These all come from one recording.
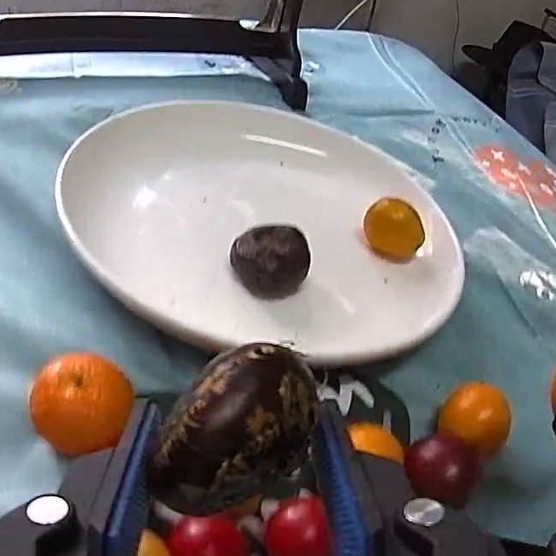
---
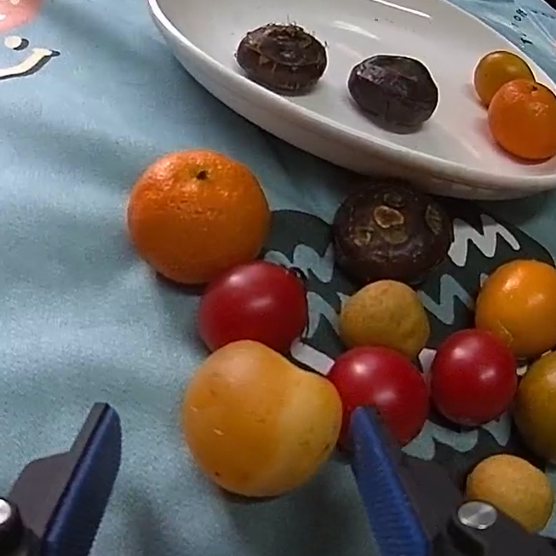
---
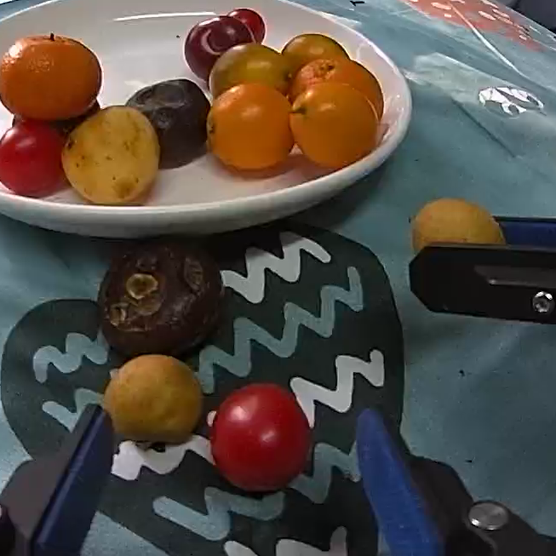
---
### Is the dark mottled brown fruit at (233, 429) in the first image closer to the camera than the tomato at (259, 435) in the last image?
Yes.

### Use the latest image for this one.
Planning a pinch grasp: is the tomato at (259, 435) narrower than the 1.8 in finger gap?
Yes.

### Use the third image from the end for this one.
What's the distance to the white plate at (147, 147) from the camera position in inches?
14.3

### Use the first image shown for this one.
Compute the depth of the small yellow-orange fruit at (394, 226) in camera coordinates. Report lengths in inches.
12.7

